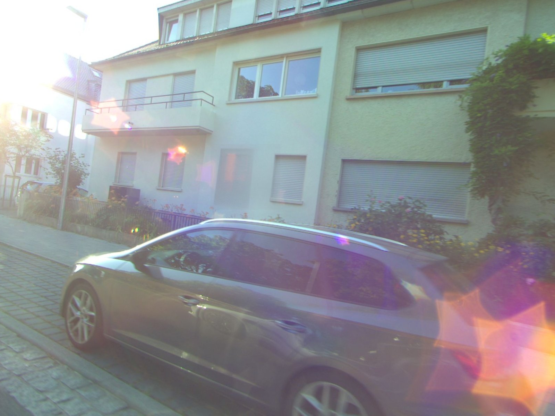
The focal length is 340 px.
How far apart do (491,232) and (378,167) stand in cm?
306

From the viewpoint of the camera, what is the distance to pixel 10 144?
16922 millimetres

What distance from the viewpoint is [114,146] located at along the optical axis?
50.2 ft

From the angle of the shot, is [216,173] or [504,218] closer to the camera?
[504,218]

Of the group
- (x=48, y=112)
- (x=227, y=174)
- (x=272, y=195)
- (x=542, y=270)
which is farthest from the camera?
(x=48, y=112)

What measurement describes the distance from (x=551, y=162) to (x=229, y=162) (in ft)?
28.6

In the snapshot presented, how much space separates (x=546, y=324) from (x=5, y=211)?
20702 mm

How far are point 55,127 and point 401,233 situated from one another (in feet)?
80.5

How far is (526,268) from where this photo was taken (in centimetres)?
612

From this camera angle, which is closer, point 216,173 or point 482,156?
point 482,156

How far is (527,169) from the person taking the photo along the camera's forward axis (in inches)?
294

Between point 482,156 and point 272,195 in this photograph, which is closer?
point 482,156

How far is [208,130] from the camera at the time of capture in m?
11.9

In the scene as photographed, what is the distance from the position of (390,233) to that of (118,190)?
10.8 meters

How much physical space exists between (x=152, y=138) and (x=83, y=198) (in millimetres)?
3700

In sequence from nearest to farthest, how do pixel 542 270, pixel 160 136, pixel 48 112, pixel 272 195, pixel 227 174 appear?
pixel 542 270 → pixel 272 195 → pixel 227 174 → pixel 160 136 → pixel 48 112

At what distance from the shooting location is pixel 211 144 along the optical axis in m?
12.1

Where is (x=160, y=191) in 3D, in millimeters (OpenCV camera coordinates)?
(-4616, -632, 13494)

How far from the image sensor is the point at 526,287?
534 cm

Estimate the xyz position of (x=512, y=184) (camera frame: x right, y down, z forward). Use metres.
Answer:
(5.05, -0.48, 7.40)

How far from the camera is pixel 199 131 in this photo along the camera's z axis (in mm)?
11968

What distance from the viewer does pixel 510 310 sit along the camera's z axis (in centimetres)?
541

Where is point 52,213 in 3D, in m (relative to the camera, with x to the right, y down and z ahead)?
(-8.23, 0.20, 12.46)
